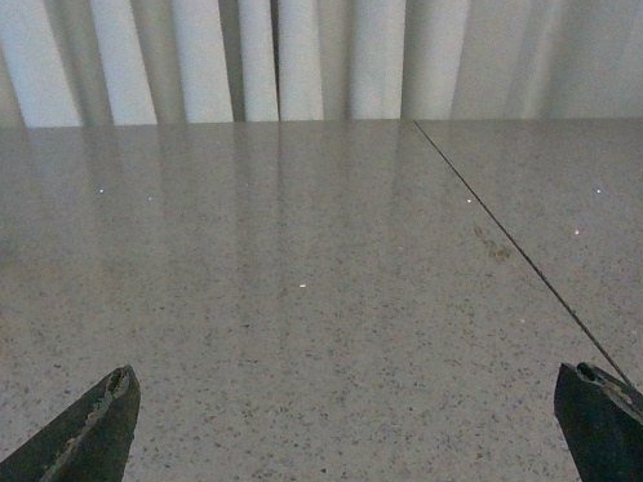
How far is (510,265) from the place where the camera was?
383 mm

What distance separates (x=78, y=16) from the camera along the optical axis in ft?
2.198

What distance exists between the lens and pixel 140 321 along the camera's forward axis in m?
0.315

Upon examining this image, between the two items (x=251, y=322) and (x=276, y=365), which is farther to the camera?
(x=251, y=322)

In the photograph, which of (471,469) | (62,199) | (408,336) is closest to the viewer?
(471,469)

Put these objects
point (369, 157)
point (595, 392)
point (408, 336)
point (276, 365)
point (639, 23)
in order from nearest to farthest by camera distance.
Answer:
point (595, 392), point (276, 365), point (408, 336), point (369, 157), point (639, 23)

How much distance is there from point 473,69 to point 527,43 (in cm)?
7.9

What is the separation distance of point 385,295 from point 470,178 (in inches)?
9.53

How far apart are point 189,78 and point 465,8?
37.4 centimetres

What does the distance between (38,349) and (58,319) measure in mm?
29

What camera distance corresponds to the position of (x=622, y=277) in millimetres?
371

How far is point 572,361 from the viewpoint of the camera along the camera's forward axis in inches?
11.44

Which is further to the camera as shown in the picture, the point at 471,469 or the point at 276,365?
the point at 276,365

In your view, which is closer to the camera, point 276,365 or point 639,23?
point 276,365

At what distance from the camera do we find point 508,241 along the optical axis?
1.371 ft

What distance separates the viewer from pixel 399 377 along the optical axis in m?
0.275

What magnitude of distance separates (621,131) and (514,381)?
21.63 inches

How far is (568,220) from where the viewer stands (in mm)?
454

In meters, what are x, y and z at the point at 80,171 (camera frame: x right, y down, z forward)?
(-0.266, -0.077, 0.555)

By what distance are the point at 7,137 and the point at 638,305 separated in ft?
2.384

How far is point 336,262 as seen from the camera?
1.254 ft

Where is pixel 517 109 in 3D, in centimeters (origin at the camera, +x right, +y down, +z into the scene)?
(28.3, -19.1, 77.0)

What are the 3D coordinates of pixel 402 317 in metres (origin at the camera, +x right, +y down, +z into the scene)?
(0.050, 0.048, 0.323)
